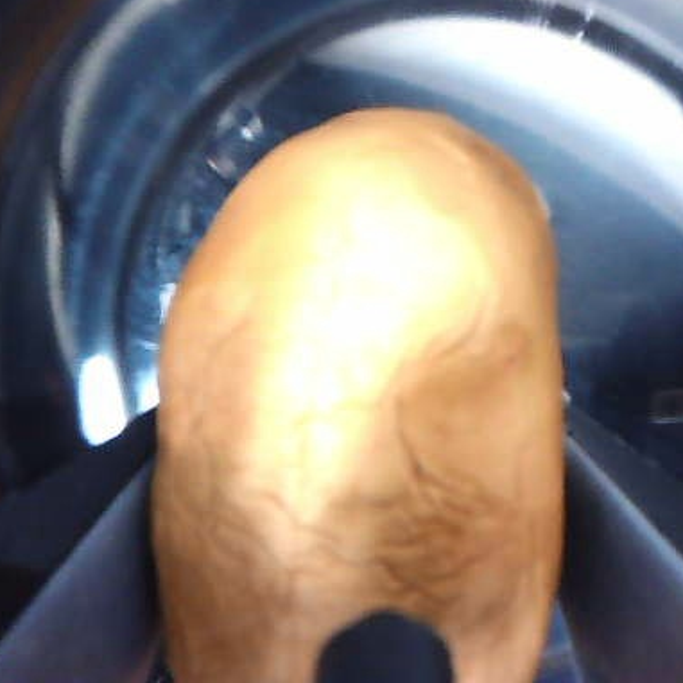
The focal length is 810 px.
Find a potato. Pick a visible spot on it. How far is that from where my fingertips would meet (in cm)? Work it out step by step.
Where the fingertips would meet: pixel (381, 444), depth: about 12.3 cm
Potato: pixel (361, 450), depth: about 8.2 cm
Forward = object depth - fingertip depth = 8.2 - 12.3 = -4.1 cm
Right of the fingertips: about -0.2 cm
Down from the fingertips: about -0.9 cm
Total distance = sqrt(forward^2 + right^2 + down^2) = sqrt((-4.1)^2 + (-0.2)^2 + (-0.9)^2) = 4.2 cm
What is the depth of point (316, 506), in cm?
8.0
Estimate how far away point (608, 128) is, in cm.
18.0
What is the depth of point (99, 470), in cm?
9.7
